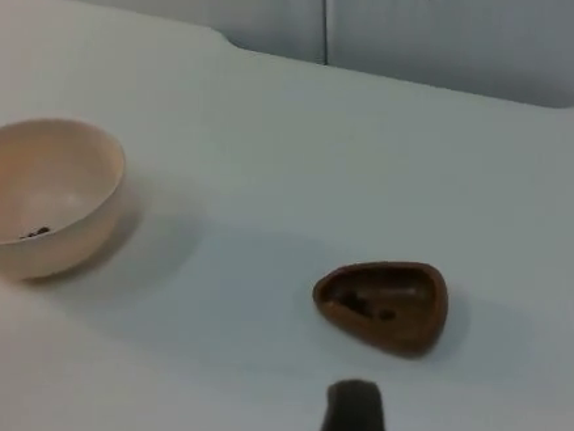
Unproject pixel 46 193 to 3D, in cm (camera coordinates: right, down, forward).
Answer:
(-19.8, -1.8, 66.6)

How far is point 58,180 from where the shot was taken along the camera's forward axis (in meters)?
0.665

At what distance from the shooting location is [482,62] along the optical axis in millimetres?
775

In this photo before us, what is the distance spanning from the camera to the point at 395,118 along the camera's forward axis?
751 mm

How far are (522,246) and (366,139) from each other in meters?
0.183

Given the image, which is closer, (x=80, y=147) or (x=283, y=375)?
(x=283, y=375)

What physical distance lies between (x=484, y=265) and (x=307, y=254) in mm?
135

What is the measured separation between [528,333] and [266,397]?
186 millimetres

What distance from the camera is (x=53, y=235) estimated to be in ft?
1.799

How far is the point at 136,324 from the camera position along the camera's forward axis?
0.573m

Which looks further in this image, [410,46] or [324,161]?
[410,46]

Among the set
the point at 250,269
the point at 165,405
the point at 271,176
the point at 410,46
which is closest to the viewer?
the point at 165,405

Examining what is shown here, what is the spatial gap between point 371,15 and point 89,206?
33.8 centimetres

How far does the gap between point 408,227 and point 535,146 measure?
161 mm

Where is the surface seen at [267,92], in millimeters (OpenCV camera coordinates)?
(-19, -122, 792)

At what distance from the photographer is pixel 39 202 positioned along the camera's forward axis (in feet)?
2.178

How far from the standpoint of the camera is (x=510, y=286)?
0.584 m

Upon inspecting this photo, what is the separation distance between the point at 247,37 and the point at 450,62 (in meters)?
0.226

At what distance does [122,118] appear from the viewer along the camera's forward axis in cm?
76.9

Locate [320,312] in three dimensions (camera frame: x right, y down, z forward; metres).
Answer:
(0.023, 0.068, 0.557)

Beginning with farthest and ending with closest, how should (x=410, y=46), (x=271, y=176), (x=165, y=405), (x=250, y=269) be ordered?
(x=410, y=46) → (x=271, y=176) → (x=250, y=269) → (x=165, y=405)

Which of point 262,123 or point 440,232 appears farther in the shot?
point 262,123

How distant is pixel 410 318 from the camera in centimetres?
55.1
